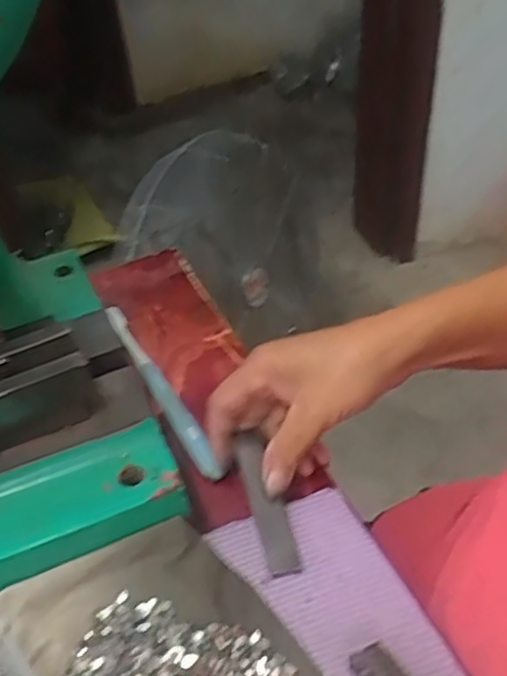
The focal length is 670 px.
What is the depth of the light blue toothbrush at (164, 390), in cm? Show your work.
Edges: (111, 306), (219, 480)
Actual span parallel to the image plane ~ 14.8 cm
Span in the image = sqrt((219 - 111)**2 + (480 - 306)**2) = 205 px
Distance = focal length * actual span / span in the image = 670 * 14.8 / 205 = 48.4 cm
